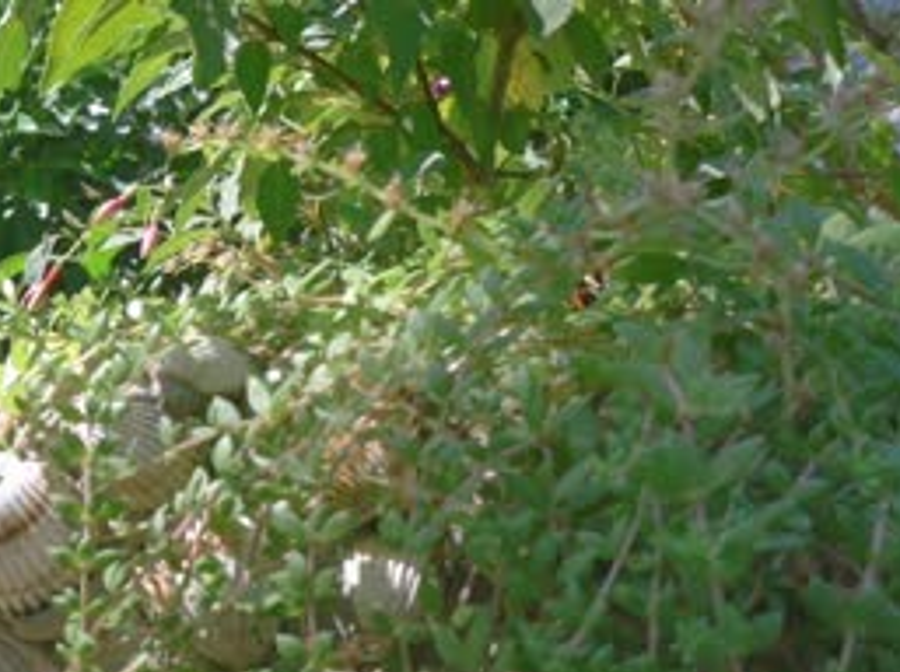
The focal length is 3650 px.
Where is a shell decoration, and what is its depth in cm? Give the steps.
Location: (12, 540)
Edge pixels: (5, 614), (15, 456)
Size in the image = sqrt((15 - 5)^2 + (614 - 456)^2) = 158 px
Real size ≈ 6.8 cm
Depth = focal length * real size / size in the image = 3650 * 6.8 / 158 = 157.1 cm
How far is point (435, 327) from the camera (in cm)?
144.5
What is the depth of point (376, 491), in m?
1.48
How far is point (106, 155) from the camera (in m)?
2.58
